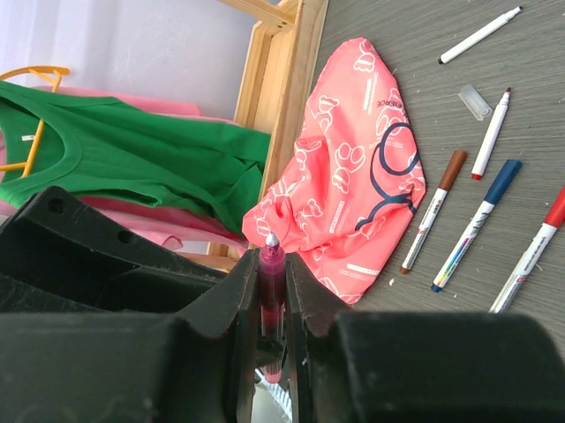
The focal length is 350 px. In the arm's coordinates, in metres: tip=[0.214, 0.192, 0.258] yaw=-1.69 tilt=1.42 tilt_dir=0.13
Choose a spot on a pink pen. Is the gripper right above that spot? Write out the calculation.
Pink pen: pixel (271, 255)
Where the gripper would land: (547, 302)
Offset right in the picture ≈ 0.026 m (measured parallel to the ground, though from here the point appears left of the landing spot)
Offset up in the picture ≈ -0.009 m (measured parallel to the ground, though from here the point appears above the landing spot)
Picture right, in the arm's axes = (cos(yaw), sin(yaw)) = (cos(-1.69), sin(-1.69)) = (-0.119, -0.993)
Picture up, in the arm's axes = (-sin(yaw), cos(yaw)) = (0.993, -0.119)
Move = offset right × picture right + offset up × picture up = 0.026 × (-0.119, -0.993) + (-0.009) × (0.993, -0.119) = (-0.012, -0.025) m
Target = tip + move = (0.214, 0.192) + (-0.012, -0.025) = (0.202, 0.167) m
Distance to move = √((-0.012)² + (-0.025)²) = 0.028 m
Lined up (within 0.02 m)? 0.028 ≥ 0.02, so no
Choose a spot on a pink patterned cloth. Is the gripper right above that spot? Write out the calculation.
Pink patterned cloth: pixel (344, 200)
Where the gripper would land: (547, 302)
Offset right in the picture ≈ -0.163 m
Offset up in the picture ≈ 0.143 m
Picture right, in the arm's axes = (cos(yaw), sin(yaw)) = (cos(-1.69), sin(-1.69)) = (-0.119, -0.993)
Picture up, in the arm's axes = (-sin(yaw), cos(yaw)) = (0.993, -0.119)
Move = offset right × picture right + offset up × picture up = -0.163 × (-0.119, -0.993) + 0.143 × (0.993, -0.119) = (0.161, 0.145) m
Target = tip + move = (0.214, 0.192) + (0.161, 0.145) = (0.375, 0.337) m
Distance to move = √(0.161² + 0.145²) = 0.217 m
Lined up (within 0.02 m)? 0.217 ≥ 0.02, so no
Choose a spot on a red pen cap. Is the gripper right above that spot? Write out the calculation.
Red pen cap: pixel (556, 216)
Where the gripper would land: (547, 302)
Offset right in the picture ≈ 0.028 m
Offset up in the picture ≈ 0.060 m
Picture right, in the arm's axes = (cos(yaw), sin(yaw)) = (cos(-1.69), sin(-1.69)) = (-0.119, -0.993)
Picture up, in the arm's axes = (-sin(yaw), cos(yaw)) = (0.993, -0.119)
Move = offset right × picture right + offset up × picture up = 0.028 × (-0.119, -0.993) + 0.060 × (0.993, -0.119) = (0.056, -0.035) m
Target = tip + move = (0.214, 0.192) + (0.056, -0.035) = (0.270, 0.157) m
Distance to move = √(0.056² + (-0.035)²) = 0.066 m
Lined up (within 0.02 m)? 0.066 ≥ 0.02, so no
